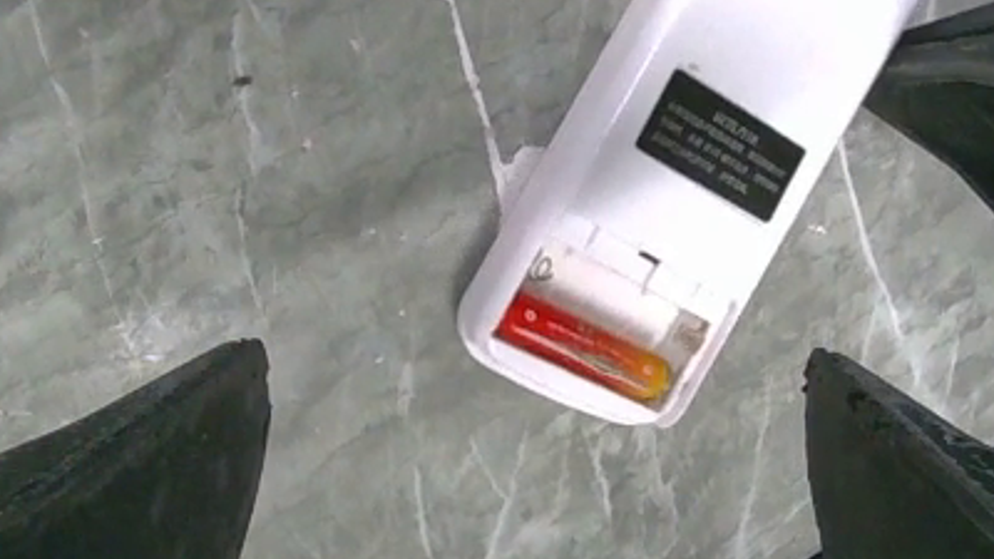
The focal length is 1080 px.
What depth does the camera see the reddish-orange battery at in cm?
About 21.1 cm from the camera.
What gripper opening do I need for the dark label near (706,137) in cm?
1.7 cm, roughly.
